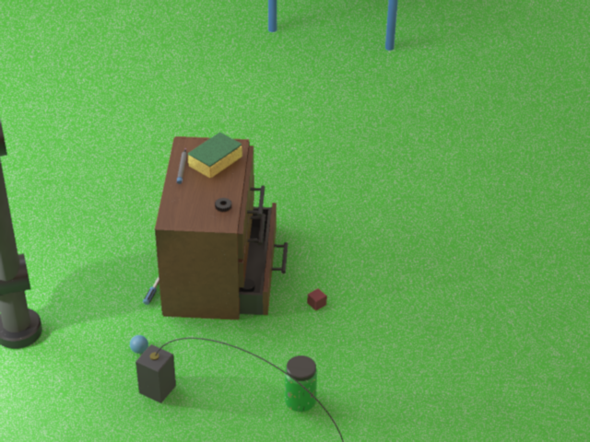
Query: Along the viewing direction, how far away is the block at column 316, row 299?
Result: 287 centimeters, roughly.
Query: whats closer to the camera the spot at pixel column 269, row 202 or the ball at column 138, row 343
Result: The ball at column 138, row 343, I think.
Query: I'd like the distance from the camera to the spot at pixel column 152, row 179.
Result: Maybe 325 centimeters.
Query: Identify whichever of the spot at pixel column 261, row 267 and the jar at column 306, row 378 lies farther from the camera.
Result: The spot at pixel column 261, row 267, I'd say.
